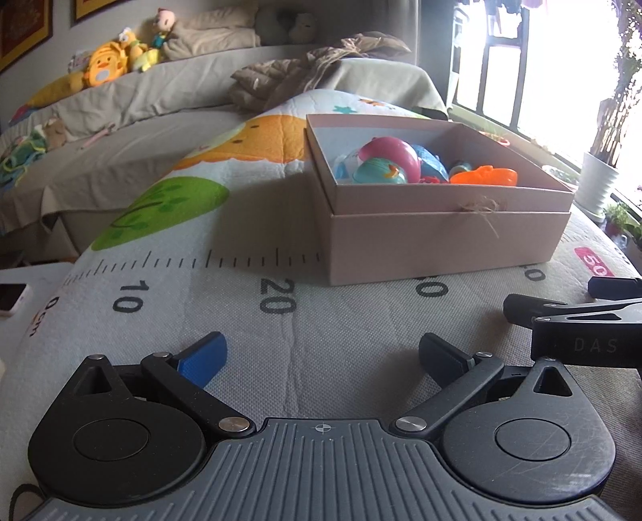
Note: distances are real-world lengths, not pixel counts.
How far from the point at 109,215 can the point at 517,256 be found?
1.103 m

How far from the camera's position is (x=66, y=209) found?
2.585ft

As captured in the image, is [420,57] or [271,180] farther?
[420,57]

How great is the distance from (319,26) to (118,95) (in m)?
1.054

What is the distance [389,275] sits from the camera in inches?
7.39

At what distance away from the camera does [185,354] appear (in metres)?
0.105

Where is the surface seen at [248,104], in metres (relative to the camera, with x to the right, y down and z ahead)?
(-0.253, -0.560, 0.925)

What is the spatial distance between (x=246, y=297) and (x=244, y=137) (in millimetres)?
322

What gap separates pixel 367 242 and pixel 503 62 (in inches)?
136.74

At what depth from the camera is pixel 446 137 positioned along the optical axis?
322mm

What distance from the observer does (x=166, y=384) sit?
0.074 m

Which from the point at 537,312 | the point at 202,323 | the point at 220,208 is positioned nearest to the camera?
the point at 537,312

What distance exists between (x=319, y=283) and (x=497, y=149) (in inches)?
8.67

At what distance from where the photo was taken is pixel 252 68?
0.937 metres

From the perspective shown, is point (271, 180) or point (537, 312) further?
point (271, 180)

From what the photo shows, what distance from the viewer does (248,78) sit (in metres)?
0.916

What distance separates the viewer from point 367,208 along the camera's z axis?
156 mm

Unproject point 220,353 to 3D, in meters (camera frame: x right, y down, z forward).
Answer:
(-0.048, 0.043, 0.133)

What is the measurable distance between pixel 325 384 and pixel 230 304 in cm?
7.5

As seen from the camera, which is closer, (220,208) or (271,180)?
(220,208)

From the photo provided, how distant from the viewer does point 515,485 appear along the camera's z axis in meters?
0.034

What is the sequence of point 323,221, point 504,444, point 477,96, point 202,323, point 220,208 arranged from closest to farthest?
point 504,444
point 202,323
point 323,221
point 220,208
point 477,96

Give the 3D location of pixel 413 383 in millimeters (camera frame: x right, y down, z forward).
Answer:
(46, 59, 136)
